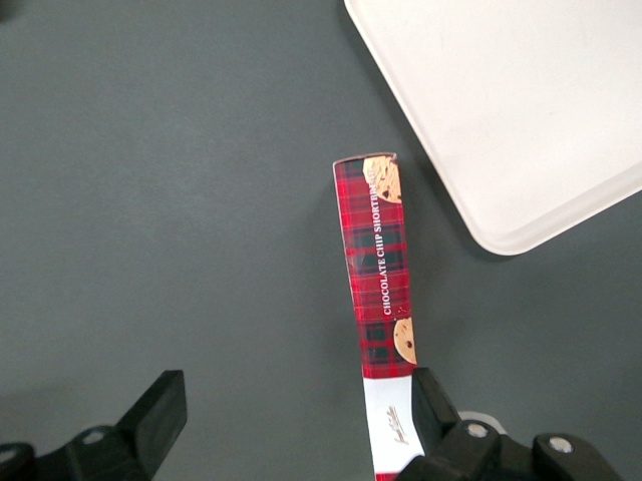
estimated depth of the red cookie box located at x=382, y=302 - 25cm.
the red cookie box located at x=382, y=302 distance from the tray located at x=522, y=119 - 19cm.
farther of the spot at x=576, y=101 and the spot at x=95, y=267 - The spot at x=95, y=267.
